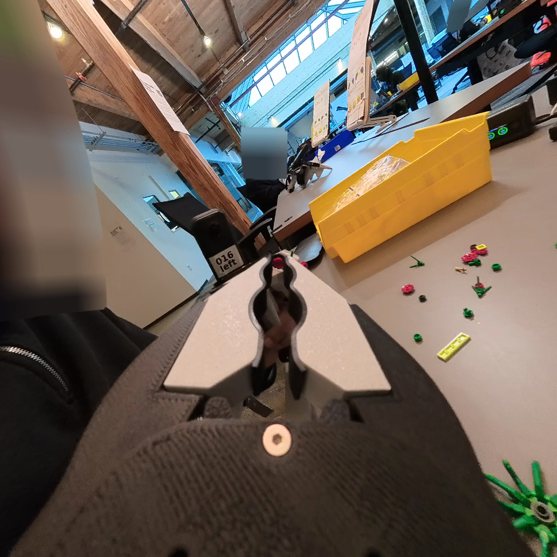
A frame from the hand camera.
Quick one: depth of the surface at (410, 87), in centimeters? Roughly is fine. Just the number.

319

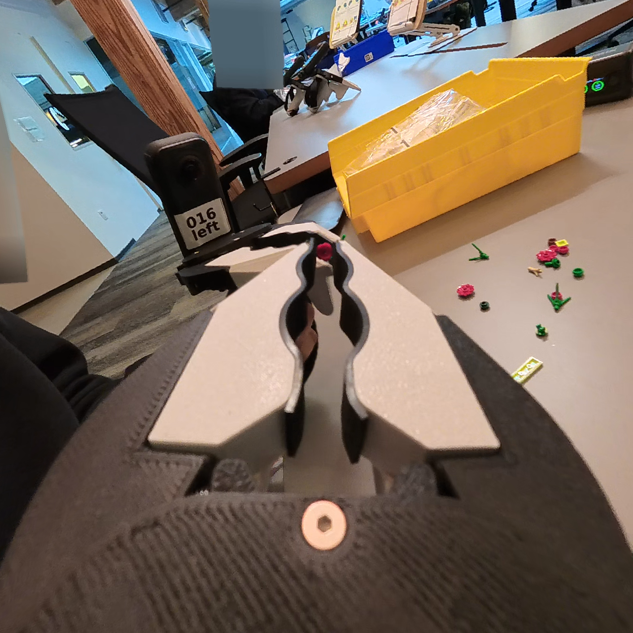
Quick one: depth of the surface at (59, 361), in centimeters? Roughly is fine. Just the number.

39

